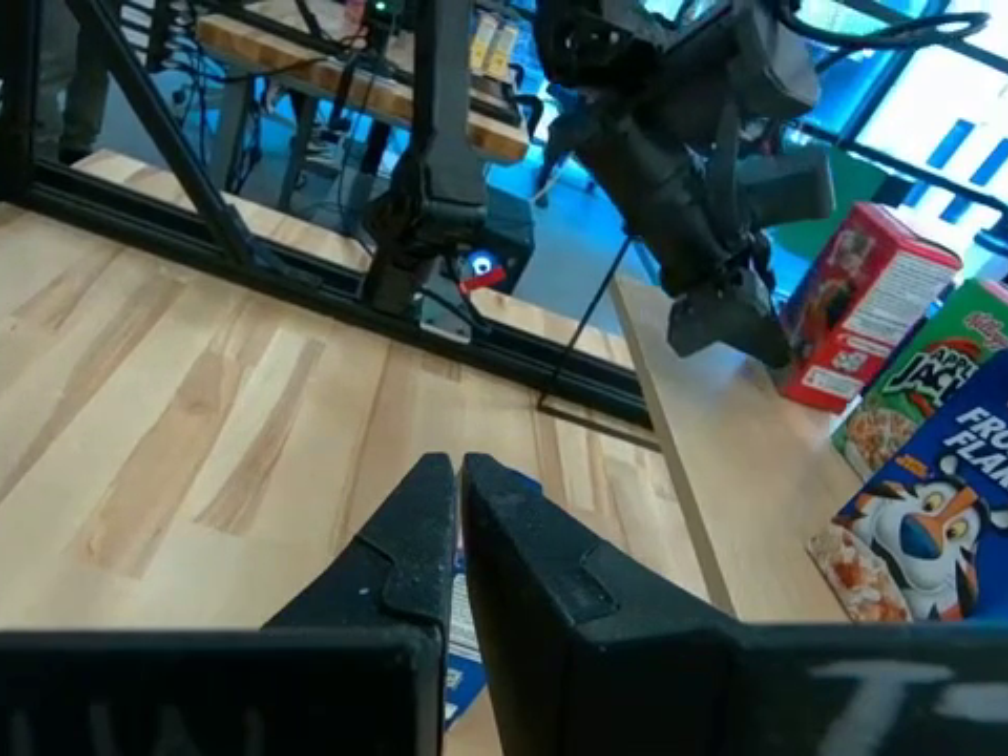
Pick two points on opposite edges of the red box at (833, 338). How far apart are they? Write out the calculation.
Real span ≈ 12.2 cm
Endpoints: (791, 397), (910, 232)
Apparent span = √((910 - 791)² + (397 - 232)²) = 203 px
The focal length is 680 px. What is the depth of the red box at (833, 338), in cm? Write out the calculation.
Distance from the camera = focal length · real span / apparent span = 680 · 12.2 / 203 = 40.9 cm
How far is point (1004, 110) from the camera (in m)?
3.664
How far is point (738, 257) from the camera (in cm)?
41.7
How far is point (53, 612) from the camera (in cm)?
32.8
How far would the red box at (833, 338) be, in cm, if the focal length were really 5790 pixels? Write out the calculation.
Distance from the camera = focal length · real span / apparent span = 5790 · 12.2 / 203 = 348.0 cm
